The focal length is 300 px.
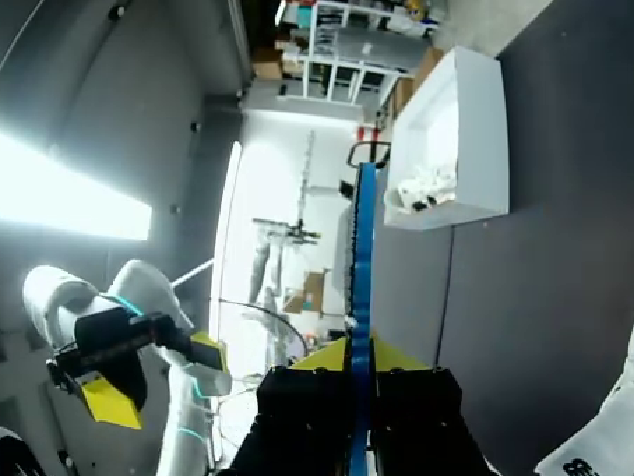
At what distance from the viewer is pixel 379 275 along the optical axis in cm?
112.5

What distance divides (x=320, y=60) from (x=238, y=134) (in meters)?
1.950

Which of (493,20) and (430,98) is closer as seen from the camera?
(430,98)

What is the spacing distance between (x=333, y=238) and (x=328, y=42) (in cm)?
290.2

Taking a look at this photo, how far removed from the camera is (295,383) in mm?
80

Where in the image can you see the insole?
[359, 256]

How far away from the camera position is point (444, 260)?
58.5cm

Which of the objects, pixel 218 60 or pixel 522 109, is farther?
pixel 218 60

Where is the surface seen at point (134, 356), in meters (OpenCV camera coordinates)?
(-0.181, 0.112, 0.230)

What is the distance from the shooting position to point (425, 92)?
563mm

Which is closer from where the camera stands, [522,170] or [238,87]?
[522,170]

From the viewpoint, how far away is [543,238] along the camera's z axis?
295 millimetres

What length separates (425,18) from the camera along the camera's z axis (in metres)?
2.475

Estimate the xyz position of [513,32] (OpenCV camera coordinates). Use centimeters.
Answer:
(120.3, -134.9, 124.6)

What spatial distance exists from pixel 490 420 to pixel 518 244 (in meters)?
0.275

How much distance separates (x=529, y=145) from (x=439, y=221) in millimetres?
263

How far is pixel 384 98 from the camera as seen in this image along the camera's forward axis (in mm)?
4578

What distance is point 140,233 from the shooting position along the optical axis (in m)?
2.175
